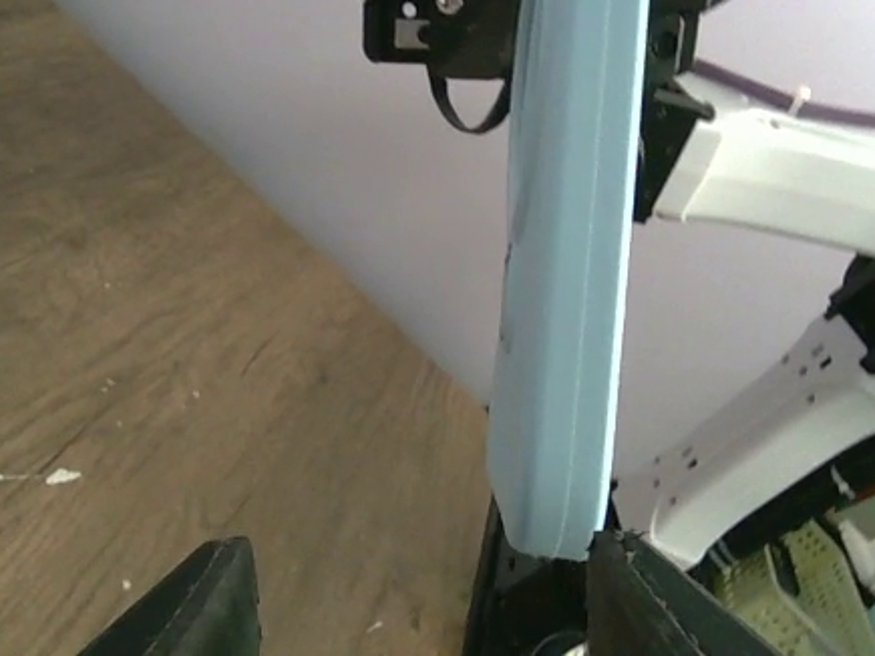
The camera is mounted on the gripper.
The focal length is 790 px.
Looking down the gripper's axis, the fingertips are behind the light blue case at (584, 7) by 4 centimeters.
